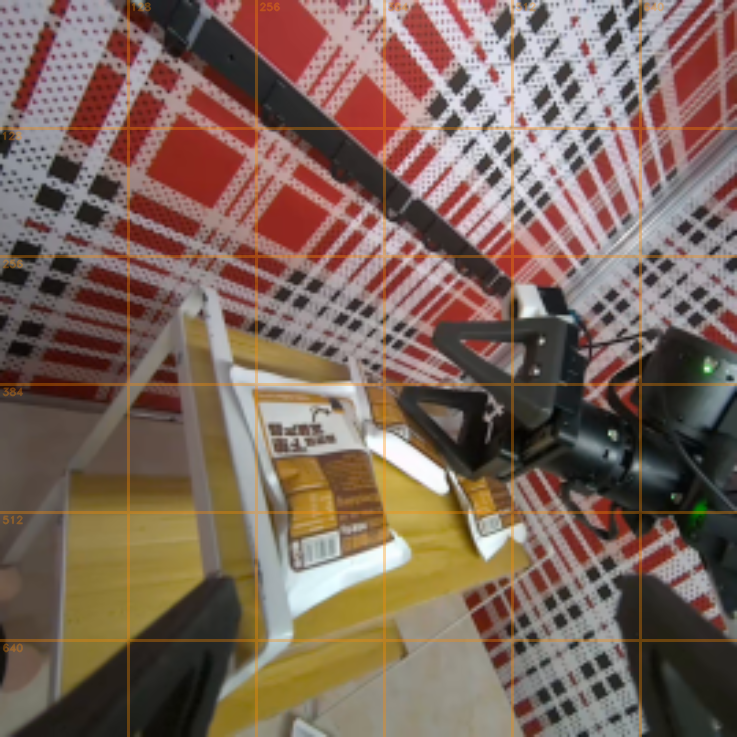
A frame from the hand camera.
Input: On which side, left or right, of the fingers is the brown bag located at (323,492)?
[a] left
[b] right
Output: a
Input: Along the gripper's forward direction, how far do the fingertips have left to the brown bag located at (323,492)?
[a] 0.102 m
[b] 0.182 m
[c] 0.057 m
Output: a
